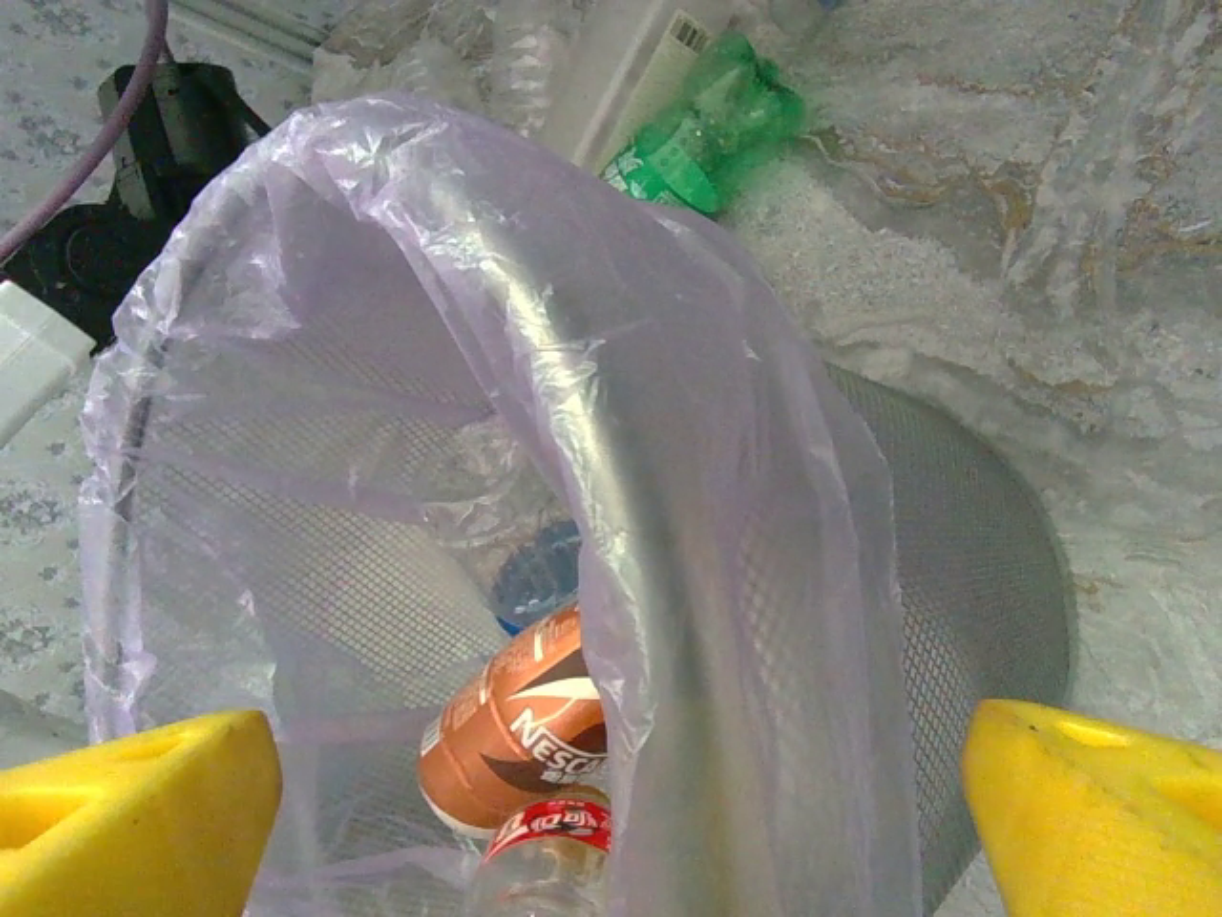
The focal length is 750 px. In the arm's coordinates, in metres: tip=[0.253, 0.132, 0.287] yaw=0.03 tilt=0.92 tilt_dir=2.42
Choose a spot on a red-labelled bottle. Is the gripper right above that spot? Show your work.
Red-labelled bottle: at (545, 841)
Where the gripper would land: (621, 741)
Offset right in the image ≈ -0.120 m
Offset up in the image ≈ -0.064 m
Image right, in the arm's axes = (cos(yaw), sin(yaw)) = (cos(0.03), sin(0.03)) = (1.000, 0.030)
Image up, in the arm's axes = (-sin(yaw), cos(yaw)) = (-0.030, 1.000)
Move = offset right · image right + offset up · image up = -0.120 · (1.000, 0.030) + (-0.064) · (-0.030, 1.000) = (-0.118, -0.068) m
New position = tip + move = (0.253, 0.132) + (-0.118, -0.068) = (0.135, 0.064) m
Distance to move = √((-0.118)² + (-0.068)²) = 0.136 m
Lined up (within 0.02 m)? 0.136 ≥ 0.02, so no
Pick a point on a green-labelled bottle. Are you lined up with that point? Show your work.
Green-labelled bottle: at (716, 125)
Where the gripper would land: (621, 741)
Offset right in the image ≈ -0.134 m (measured parallel to the ground, though from here the point appears right of the landing spot)
Offset up in the image ≈ 0.237 m
Image right, in the arm's axes = (cos(yaw), sin(yaw)) = (cos(0.03), sin(0.03)) = (1.000, 0.030)
Image up, in the arm's axes = (-sin(yaw), cos(yaw)) = (-0.030, 1.000)
Move = offset right · image right + offset up · image up = -0.134 · (1.000, 0.030) + 0.237 · (-0.030, 1.000) = (-0.141, 0.233) m
New position = tip + move = (0.253, 0.132) + (-0.141, 0.233) = (0.112, 0.365) m
Distance to move = √((-0.141)² + 0.233²) = 0.272 m
Lined up (within 0.02 m)? 0.272 ≥ 0.02, so no
